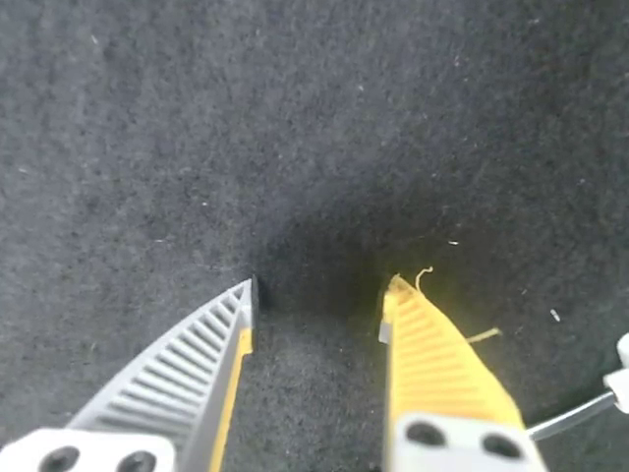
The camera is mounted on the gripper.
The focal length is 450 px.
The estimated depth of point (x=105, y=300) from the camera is 4.8 inches.
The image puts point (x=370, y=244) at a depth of 4.7 inches.
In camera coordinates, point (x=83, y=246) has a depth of 4.5 inches.
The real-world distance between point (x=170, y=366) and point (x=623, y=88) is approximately 4.7 inches.
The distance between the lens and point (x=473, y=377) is 3.3 inches.
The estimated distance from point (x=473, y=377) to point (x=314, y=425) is 2.8 inches.
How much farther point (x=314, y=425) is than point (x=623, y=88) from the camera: 1.4 inches.
